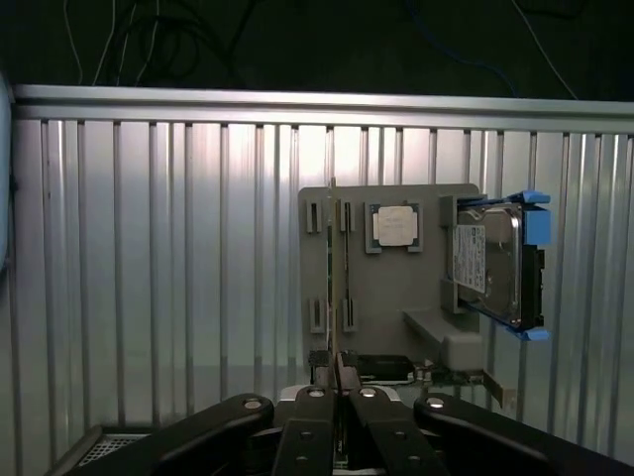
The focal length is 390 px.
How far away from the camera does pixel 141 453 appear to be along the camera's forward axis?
7.8 centimetres

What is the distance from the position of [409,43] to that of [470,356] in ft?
3.94

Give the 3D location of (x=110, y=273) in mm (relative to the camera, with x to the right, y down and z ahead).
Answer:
(-233, 34, 439)

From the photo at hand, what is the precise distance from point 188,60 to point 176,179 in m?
0.97

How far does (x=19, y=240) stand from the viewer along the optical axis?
43.4 cm

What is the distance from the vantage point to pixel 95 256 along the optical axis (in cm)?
43.8

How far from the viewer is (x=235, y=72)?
122.8 cm

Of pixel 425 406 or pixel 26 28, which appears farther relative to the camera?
pixel 26 28

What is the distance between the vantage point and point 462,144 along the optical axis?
17.63 inches

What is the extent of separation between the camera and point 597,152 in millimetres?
461

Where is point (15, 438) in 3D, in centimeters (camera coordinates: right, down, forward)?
(-34.4, 22.4, 44.2)

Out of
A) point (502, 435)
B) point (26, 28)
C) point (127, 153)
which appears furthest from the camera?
point (26, 28)

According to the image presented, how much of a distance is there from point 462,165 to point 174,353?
15.58 inches

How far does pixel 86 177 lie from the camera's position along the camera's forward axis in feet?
1.42

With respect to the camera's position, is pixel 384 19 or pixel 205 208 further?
pixel 384 19

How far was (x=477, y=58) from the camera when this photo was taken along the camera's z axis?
1265 millimetres

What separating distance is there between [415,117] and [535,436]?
0.41 metres

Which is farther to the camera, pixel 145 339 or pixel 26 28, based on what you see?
pixel 26 28

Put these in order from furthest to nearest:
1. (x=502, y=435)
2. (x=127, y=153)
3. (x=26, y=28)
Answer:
(x=26, y=28) → (x=127, y=153) → (x=502, y=435)

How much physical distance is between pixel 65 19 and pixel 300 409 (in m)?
1.58

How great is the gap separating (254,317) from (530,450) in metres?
0.39

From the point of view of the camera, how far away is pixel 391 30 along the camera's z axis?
1241 millimetres

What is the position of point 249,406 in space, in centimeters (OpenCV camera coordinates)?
(-1.7, 4.1, 9.9)
